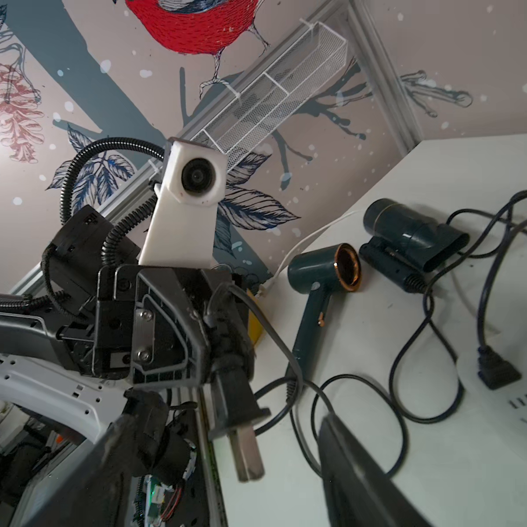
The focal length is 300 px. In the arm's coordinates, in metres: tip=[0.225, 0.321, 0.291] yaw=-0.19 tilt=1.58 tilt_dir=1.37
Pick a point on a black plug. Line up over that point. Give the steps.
Black plug: at (233, 396)
Going straight down, the gripper lands at: (243, 443)
Error right in the image ~ 0.001 m
Error up in the image ~ 0.012 m
Image right, in the arm's axes = (cos(yaw), sin(yaw)) = (cos(-0.19), sin(-0.19)) = (0.982, -0.189)
Image up, in the arm's axes = (-sin(yaw), cos(yaw)) = (0.189, 0.982)
Move = error right * image right + error up * image up = 0.001 * (0.982, -0.189) + 0.012 * (0.189, 0.982) = (0.003, 0.012) m
Target = tip + move = (0.225, 0.321) + (0.003, 0.012) = (0.228, 0.333) m
Length of the move = sqrt(0.003**2 + 0.012**2) = 0.012 m
Lined up already (within 0.02 m)? 0.012 < 0.02, so yes
